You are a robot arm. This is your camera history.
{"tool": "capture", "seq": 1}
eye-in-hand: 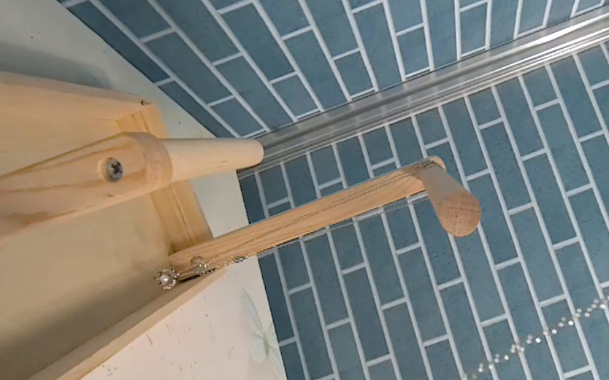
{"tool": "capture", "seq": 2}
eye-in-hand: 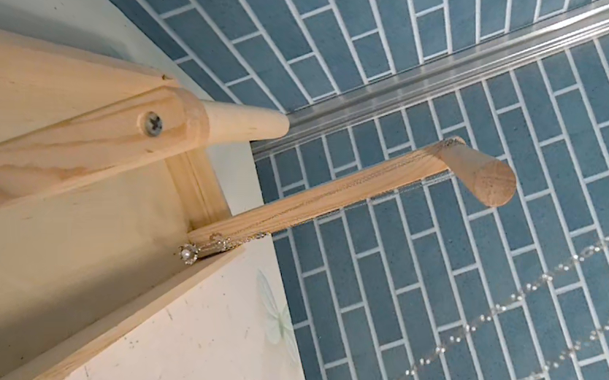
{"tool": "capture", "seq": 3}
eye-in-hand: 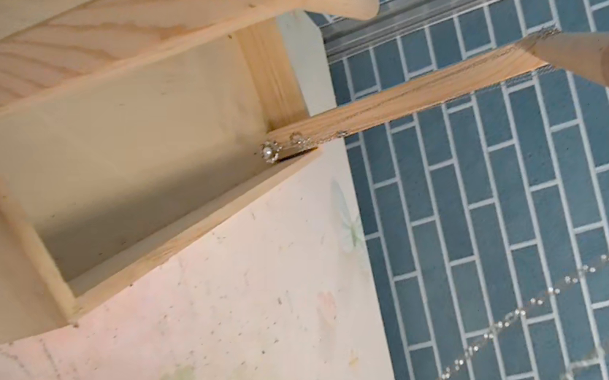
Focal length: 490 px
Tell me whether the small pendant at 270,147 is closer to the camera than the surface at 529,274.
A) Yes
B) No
A)

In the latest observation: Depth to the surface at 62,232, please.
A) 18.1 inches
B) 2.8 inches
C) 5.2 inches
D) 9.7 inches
D)

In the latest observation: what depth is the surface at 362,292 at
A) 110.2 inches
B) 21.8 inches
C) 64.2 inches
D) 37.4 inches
B)

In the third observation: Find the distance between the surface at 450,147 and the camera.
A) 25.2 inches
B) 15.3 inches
A)

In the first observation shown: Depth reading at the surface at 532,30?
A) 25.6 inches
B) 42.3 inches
A)

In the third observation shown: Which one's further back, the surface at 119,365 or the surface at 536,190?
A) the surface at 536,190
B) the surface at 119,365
A)

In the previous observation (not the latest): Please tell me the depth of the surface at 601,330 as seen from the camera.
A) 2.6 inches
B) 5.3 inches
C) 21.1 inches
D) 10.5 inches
C)

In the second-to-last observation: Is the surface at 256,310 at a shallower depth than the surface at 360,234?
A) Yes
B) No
A)

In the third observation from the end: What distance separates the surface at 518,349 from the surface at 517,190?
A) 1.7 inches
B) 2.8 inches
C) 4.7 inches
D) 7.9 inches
D)

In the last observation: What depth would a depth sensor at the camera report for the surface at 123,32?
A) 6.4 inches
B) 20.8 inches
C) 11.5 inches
A)

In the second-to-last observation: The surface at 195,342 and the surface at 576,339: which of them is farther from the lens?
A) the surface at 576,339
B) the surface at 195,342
A)

